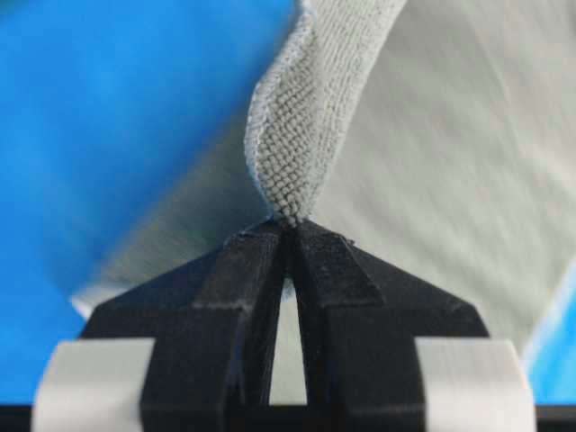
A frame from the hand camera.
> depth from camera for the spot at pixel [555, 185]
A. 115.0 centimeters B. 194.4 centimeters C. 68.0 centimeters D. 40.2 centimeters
D.
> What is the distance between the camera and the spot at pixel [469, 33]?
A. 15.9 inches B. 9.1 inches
A.
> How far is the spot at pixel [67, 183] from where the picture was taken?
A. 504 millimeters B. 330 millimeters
B.
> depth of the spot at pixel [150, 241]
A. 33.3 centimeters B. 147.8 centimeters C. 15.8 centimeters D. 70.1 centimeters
A.
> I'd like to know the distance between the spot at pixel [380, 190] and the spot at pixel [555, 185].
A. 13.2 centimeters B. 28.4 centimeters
A.
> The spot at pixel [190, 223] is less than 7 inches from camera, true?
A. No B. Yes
A.
